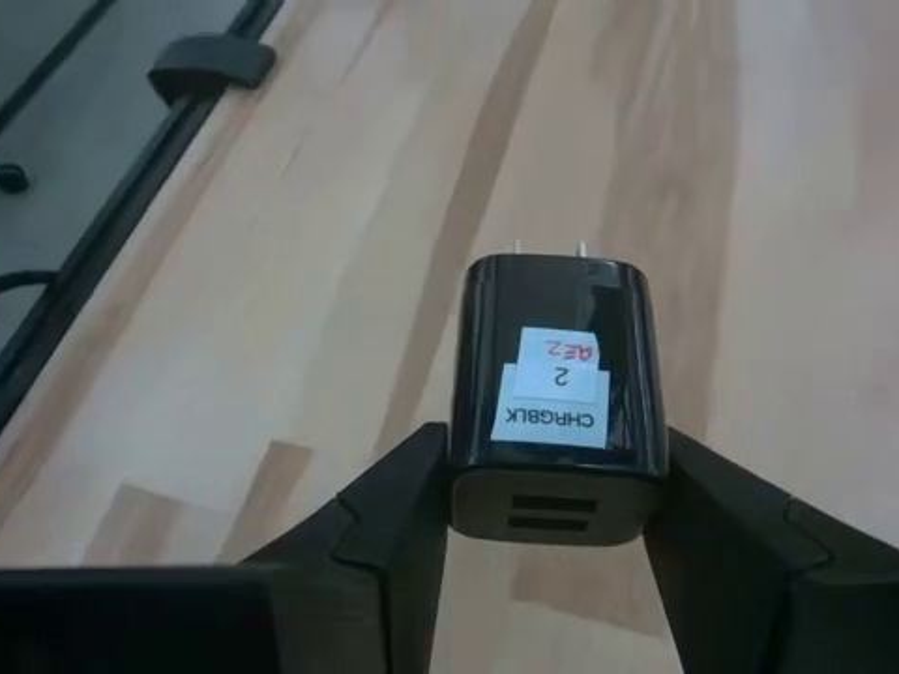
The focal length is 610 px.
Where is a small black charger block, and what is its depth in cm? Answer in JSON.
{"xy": [560, 457], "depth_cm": 7.9}
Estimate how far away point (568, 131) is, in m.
0.251
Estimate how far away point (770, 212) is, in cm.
22.2
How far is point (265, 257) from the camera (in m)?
0.236
